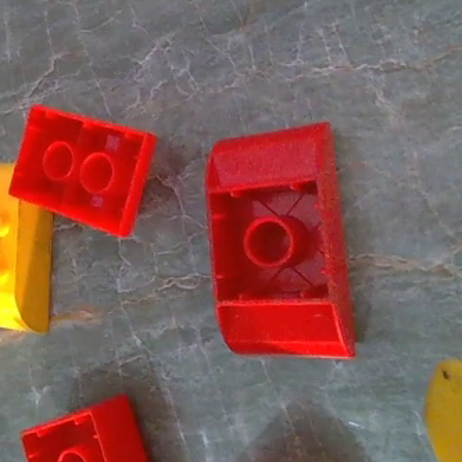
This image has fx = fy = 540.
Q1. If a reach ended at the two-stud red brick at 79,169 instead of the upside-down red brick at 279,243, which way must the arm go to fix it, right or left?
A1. right

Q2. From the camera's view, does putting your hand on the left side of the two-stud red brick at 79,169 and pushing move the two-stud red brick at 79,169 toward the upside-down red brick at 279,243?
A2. yes

